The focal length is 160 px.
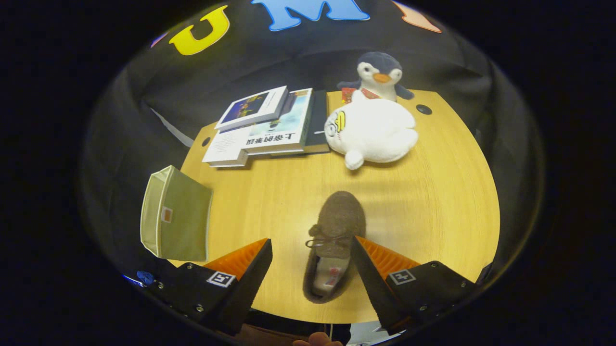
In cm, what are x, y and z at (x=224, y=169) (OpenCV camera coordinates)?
(-28.8, -3.7, 45.9)

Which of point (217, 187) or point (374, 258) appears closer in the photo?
point (374, 258)

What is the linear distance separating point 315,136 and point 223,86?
540mm

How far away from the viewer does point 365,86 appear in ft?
0.872

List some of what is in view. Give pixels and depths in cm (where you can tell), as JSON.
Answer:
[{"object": "green fabric storage box", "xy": [175, 216]}, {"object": "brown fuzzy lace-up shoe", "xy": [334, 242]}, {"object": "white plush toy", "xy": [372, 132], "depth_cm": 24.9}, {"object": "wooden table", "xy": [432, 202], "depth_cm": 25.7}, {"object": "penguin plush", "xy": [380, 74]}]

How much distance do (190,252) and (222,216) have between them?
0.161 meters

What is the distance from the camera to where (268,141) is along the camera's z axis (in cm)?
35.1

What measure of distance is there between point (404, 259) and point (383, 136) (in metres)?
0.225

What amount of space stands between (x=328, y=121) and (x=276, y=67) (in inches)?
14.73

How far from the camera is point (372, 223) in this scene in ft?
0.911

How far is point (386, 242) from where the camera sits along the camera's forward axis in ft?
0.826

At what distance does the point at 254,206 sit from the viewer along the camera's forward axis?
1.196 ft

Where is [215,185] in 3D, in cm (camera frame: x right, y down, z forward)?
(-31.0, 2.4, 43.6)

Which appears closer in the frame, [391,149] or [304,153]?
[391,149]

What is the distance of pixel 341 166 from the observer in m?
0.357

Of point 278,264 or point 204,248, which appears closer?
point 278,264

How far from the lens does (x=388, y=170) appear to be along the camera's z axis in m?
0.319

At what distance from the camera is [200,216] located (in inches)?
13.96
